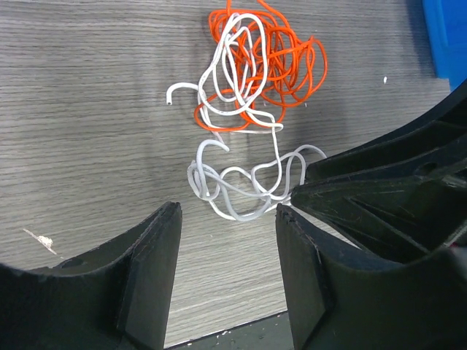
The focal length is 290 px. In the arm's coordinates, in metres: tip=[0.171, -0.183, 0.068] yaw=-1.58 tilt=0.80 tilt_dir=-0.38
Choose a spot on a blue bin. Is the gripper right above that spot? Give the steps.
Blue bin: pixel (445, 14)
Spot straight below the gripper: (204, 195)
Error right in the image ~ 0.178 m
Error up in the image ~ 0.129 m
Image right, in the arm's axes = (cos(yaw), sin(yaw)) = (cos(-1.58), sin(-1.58)) = (-0.009, -1.000)
Image up, in the arm's axes = (-sin(yaw), cos(yaw)) = (1.000, -0.009)
Move = error right * image right + error up * image up = 0.178 * (-0.009, -1.000) + 0.129 * (1.000, -0.009) = (0.127, -0.179) m
Goal = tip + move = (0.171, -0.183) + (0.127, -0.179) = (0.298, -0.362) m
Distance to move = sqrt(0.127**2 + (-0.179)**2) = 0.219 m
Lined up (within 0.02 m)? 0.219 >= 0.02, so no
